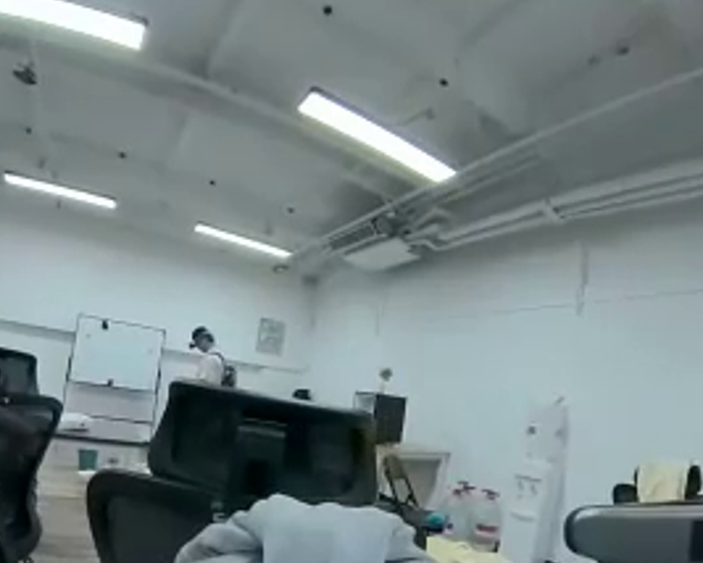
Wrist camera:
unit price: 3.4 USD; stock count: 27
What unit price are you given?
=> 3.4 USD
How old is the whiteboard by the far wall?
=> Can't tell from the photo.
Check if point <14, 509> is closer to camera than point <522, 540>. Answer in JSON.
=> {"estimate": true}
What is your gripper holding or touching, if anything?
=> Nothing that can be seen.
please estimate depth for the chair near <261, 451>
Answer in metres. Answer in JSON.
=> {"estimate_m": 0.45}
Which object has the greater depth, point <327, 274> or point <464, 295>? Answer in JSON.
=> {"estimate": "point <327, 274>"}
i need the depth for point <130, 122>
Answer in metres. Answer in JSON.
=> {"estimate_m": 3.78}
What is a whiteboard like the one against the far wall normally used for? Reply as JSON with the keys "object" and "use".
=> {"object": "whiteboard", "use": "writing and drawing with erasable markers"}
